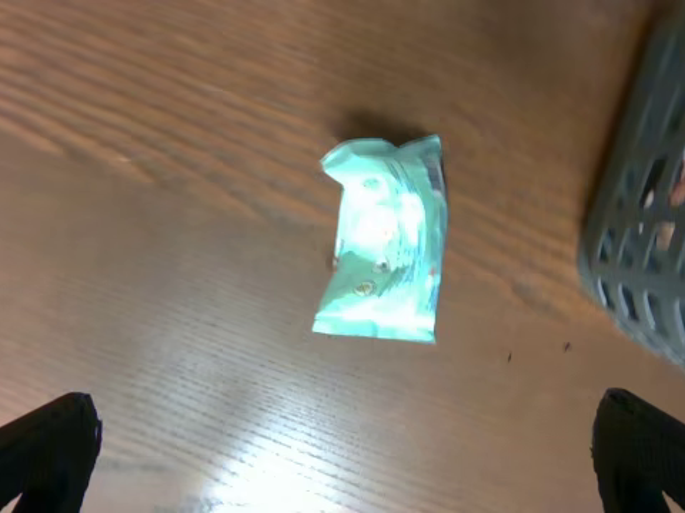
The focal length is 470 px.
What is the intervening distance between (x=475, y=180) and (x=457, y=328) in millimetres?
96

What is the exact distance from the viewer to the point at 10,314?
0.29m

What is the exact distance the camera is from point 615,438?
8.8cm

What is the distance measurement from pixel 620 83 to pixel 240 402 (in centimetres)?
31.7

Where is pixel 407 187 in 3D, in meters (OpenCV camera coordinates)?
(0.035, -0.038, 0.255)

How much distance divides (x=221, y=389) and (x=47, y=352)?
11.9 centimetres

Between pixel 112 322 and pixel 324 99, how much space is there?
200mm

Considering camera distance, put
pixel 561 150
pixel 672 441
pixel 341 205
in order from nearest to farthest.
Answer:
pixel 672 441, pixel 341 205, pixel 561 150

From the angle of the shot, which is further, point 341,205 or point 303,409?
point 303,409

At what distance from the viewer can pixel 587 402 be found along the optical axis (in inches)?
12.40

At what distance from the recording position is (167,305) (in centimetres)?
29.7

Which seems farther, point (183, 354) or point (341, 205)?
point (183, 354)

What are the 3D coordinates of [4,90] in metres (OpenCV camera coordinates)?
(-0.215, -0.106, 0.281)

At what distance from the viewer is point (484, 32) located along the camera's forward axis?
0.955 feet

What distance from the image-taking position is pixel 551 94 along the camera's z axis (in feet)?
0.97

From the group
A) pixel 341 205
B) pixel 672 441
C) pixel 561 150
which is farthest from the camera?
pixel 561 150

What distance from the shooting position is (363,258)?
279 mm

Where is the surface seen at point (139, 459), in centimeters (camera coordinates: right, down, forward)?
(-13.8, 13.8, 30.5)

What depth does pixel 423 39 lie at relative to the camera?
0.29 metres

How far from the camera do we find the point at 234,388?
0.996ft

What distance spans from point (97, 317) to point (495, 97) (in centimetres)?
29.3

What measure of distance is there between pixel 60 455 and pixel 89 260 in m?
0.24

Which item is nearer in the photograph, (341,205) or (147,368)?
(341,205)
